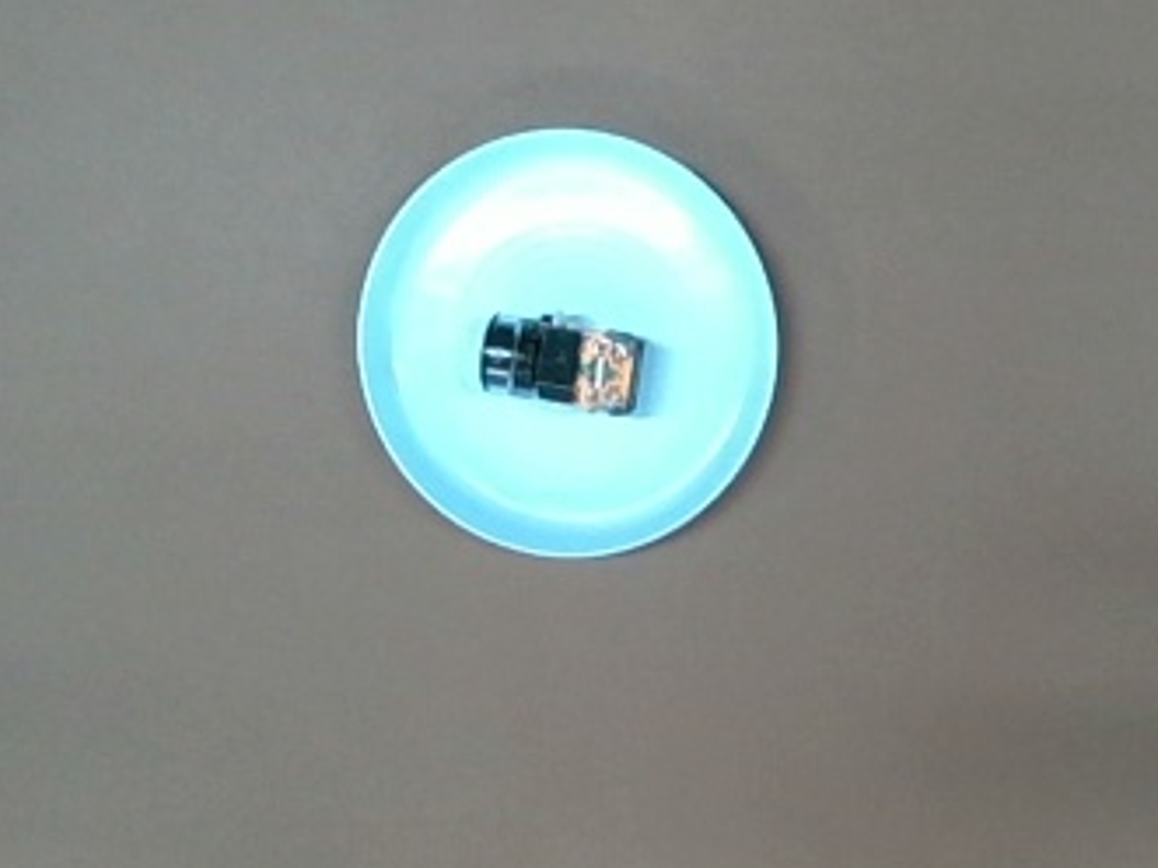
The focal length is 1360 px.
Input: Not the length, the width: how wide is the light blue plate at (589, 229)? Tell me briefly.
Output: My estimate is 18.5 cm.
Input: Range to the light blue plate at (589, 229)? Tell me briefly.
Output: 59.8 cm or so.
